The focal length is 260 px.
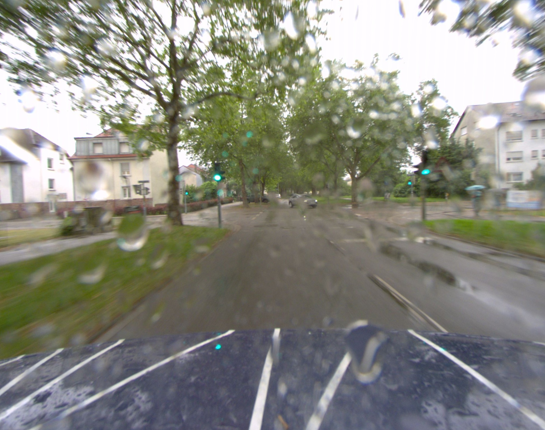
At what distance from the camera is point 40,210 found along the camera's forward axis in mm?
36203

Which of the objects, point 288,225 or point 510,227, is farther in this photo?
point 288,225

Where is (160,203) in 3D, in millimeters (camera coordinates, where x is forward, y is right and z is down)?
(35899, -15251, -1645)

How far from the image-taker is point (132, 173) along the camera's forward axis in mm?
33245

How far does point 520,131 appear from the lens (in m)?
33.6

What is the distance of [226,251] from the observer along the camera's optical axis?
27.3ft

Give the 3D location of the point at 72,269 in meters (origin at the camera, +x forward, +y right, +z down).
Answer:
(6.25, -4.65, 1.27)

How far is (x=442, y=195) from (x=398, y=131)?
18.6 meters

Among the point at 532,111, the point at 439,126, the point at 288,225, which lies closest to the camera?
the point at 288,225

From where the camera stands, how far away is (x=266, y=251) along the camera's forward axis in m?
7.94

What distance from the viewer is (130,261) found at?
22.4 feet

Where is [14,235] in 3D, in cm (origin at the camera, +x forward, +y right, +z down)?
(1574, -1514, 119)

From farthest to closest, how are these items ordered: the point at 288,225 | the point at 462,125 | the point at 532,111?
the point at 462,125 > the point at 532,111 > the point at 288,225

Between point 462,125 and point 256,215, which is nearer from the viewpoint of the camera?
point 256,215

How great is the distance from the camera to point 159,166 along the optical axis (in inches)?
1406

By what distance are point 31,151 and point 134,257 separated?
4091cm

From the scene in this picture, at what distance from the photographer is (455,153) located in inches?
1401

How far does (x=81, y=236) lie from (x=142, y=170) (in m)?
21.6

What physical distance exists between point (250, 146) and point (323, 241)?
20610 mm

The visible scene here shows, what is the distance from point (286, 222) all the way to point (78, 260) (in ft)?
34.6

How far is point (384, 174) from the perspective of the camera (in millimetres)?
62834

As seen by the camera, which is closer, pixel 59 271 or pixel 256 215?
pixel 59 271

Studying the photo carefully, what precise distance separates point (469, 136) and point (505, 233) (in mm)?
41914
